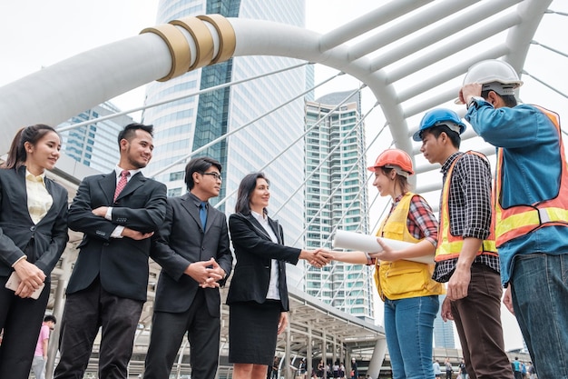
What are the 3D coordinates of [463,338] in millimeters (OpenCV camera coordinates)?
(952, 790, 2354)

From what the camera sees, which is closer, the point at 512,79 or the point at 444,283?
the point at 512,79

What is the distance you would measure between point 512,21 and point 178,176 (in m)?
44.4

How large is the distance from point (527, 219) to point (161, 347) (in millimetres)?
2115

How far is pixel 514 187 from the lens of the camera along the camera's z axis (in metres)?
1.81

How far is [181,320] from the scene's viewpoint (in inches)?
108

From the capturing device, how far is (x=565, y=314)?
5.11ft

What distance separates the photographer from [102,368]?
7.91ft

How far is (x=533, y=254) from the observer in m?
1.65

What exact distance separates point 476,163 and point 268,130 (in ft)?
182

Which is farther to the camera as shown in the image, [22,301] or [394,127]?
[394,127]

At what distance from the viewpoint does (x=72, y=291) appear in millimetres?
2504

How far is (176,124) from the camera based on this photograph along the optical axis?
52.3 metres

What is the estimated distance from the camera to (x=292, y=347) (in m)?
35.2

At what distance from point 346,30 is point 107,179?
5017mm

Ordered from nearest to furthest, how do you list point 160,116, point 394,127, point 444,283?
1. point 444,283
2. point 394,127
3. point 160,116

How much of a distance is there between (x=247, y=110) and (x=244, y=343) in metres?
55.8

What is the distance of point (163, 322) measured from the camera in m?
2.73

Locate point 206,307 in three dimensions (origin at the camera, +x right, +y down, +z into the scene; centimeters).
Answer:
(-50, 77, 288)

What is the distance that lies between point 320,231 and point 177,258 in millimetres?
71398

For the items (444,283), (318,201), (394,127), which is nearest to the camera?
(444,283)

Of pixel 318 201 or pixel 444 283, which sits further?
pixel 318 201

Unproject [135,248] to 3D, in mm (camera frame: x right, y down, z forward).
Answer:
(-901, 358, 2691)
